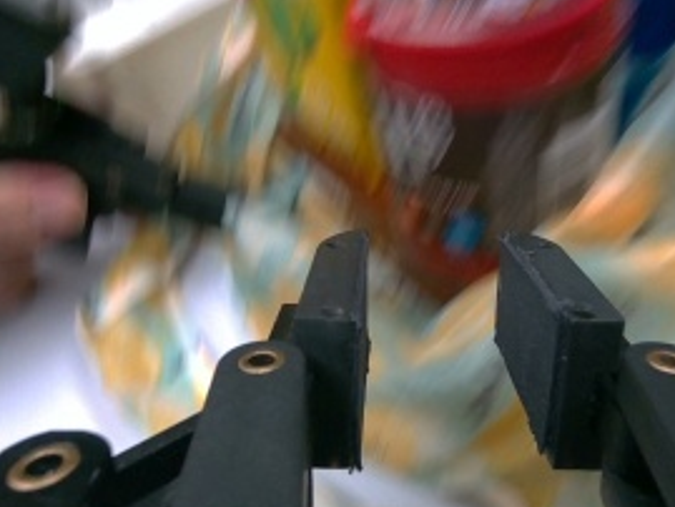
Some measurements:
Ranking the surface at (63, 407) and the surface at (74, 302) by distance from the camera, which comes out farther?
The surface at (74, 302)
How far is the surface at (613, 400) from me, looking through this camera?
0.069 meters
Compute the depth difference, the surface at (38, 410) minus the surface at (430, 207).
0.074 meters
